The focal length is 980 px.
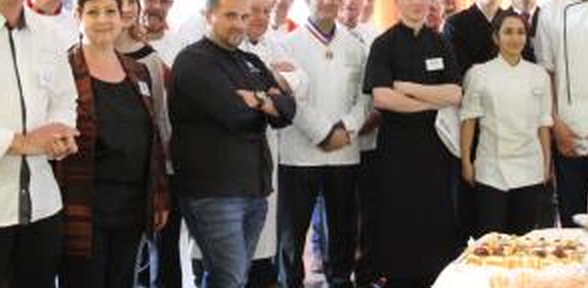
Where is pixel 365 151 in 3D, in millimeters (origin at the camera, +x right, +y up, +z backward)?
(333, -33, -4572)

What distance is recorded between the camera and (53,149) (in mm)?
2767

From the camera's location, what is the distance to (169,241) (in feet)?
14.1

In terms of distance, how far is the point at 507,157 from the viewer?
13.7ft

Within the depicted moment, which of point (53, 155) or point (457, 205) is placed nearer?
point (53, 155)

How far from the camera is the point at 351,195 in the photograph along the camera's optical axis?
4.61 metres

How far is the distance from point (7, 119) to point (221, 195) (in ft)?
2.75

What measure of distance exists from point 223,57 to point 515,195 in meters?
1.56

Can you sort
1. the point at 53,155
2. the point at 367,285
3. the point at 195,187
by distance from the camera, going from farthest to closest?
1. the point at 367,285
2. the point at 195,187
3. the point at 53,155

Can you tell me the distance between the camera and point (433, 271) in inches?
173

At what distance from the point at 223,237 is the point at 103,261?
0.41 meters

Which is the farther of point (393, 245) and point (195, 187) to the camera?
point (393, 245)

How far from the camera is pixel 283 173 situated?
4.41 m

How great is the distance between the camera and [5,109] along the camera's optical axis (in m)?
2.76

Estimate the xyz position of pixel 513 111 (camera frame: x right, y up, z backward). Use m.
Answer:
(0.93, 0.14, -4.14)

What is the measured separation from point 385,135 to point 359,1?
1086 mm

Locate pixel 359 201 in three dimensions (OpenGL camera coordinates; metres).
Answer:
(0.32, -0.28, -4.73)

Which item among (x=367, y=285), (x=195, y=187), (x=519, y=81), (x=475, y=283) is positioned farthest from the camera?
(x=367, y=285)

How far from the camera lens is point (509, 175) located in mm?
4161

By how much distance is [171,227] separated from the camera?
4277 mm

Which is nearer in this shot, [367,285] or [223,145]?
[223,145]

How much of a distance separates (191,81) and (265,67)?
1.18ft

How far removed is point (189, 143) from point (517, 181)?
1.54 m
